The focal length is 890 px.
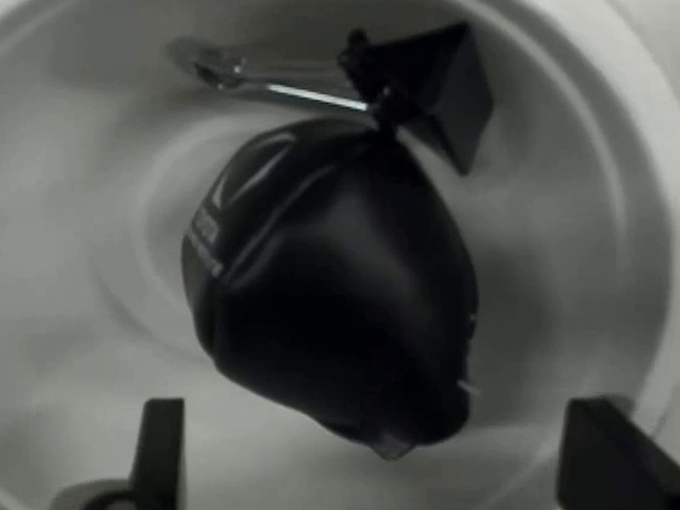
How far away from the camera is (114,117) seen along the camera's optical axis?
17.2 cm

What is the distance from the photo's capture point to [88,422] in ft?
0.633

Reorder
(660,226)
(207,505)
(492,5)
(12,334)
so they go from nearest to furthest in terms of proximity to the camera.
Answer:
(492,5)
(660,226)
(12,334)
(207,505)

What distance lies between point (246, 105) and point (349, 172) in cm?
3.7

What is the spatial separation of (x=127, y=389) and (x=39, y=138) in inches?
2.53

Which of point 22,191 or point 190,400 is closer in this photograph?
point 22,191

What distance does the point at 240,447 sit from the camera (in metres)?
0.209

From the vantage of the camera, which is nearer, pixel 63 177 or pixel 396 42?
pixel 396 42

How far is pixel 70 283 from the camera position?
0.618ft

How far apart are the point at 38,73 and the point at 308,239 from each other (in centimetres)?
5.5

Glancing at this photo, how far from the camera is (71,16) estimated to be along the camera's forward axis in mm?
138

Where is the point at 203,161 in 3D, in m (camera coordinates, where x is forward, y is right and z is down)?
(0.185, -0.029, -0.020)

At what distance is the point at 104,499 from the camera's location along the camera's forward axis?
4.58 inches

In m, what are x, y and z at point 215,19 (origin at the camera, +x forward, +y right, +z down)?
(0.153, -0.022, -0.040)

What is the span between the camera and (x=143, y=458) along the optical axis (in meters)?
0.131

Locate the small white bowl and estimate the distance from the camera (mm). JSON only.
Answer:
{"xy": [4, 250], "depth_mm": 174}

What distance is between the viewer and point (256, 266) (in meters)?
0.153
